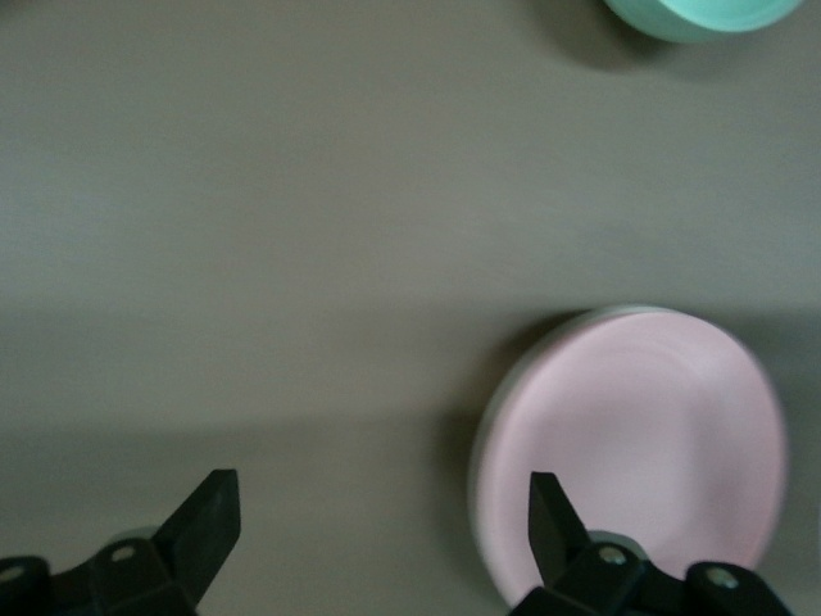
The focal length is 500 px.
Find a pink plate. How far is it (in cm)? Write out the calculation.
Position in the image: (651, 413)
Opposite edges: (602, 310), (638, 540)
Span in pixels = √((638 - 602)² + (540 - 310)²) = 233 px
Actual span ≈ 15.0 cm
Distance = focal length × actual span / span in pixels = 500 × 15.0 / 233 = 32.2 cm
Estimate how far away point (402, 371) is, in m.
0.29
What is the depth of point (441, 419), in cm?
29.4
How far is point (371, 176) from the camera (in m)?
0.27
